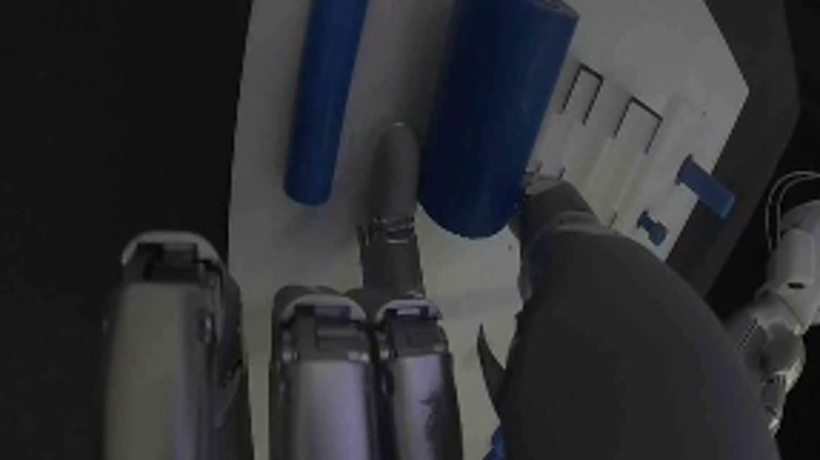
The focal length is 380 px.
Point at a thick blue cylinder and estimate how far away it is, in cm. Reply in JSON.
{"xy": [484, 95], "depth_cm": 10.3}
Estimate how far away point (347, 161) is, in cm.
12.0
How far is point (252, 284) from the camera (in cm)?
12.1
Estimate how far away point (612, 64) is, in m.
0.168
